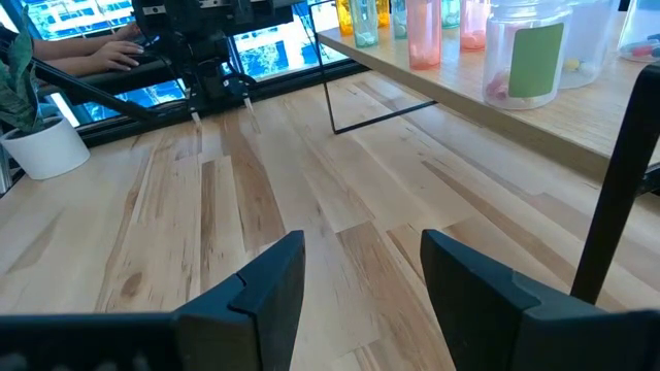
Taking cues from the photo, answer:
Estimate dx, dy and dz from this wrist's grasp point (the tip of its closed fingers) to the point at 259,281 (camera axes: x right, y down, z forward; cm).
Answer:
(-2.7, 0.2, -3.9)

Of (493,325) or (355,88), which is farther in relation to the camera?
(355,88)

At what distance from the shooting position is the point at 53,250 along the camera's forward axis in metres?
0.381

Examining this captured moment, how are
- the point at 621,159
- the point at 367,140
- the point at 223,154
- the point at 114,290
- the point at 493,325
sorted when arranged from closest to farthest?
the point at 493,325, the point at 621,159, the point at 114,290, the point at 367,140, the point at 223,154

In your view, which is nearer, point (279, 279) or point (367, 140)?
point (279, 279)

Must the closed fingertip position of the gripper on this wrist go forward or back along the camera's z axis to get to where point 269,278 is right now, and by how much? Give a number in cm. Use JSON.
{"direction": "back", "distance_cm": 3.8}

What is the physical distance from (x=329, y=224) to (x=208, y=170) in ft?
0.774

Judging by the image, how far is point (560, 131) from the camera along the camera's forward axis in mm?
139

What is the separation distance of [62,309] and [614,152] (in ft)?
1.364

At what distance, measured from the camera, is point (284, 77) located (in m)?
0.752

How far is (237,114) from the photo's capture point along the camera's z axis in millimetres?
658

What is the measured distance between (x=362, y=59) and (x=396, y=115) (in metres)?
0.230

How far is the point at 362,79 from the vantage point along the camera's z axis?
0.704 m

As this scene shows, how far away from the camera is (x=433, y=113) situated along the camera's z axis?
0.513 metres

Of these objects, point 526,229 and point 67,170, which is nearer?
point 526,229

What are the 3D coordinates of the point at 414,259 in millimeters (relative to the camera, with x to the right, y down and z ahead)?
(66, 63, 286)

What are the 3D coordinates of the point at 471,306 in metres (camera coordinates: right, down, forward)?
(0.031, 0.027, 0.075)

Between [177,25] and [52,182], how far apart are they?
0.332 m

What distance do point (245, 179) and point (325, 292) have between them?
226 mm

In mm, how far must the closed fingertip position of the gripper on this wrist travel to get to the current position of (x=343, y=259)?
196

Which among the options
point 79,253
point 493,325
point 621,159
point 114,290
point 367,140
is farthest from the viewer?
point 367,140

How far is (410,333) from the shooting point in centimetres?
23.2

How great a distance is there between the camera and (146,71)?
0.942 metres

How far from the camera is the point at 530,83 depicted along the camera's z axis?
5.95 inches

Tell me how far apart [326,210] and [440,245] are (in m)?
0.274

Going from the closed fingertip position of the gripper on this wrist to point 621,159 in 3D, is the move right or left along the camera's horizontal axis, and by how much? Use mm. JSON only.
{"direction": "right", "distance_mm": 88}

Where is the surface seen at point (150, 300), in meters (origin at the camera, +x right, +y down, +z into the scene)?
(-0.166, 0.102, 0.295)
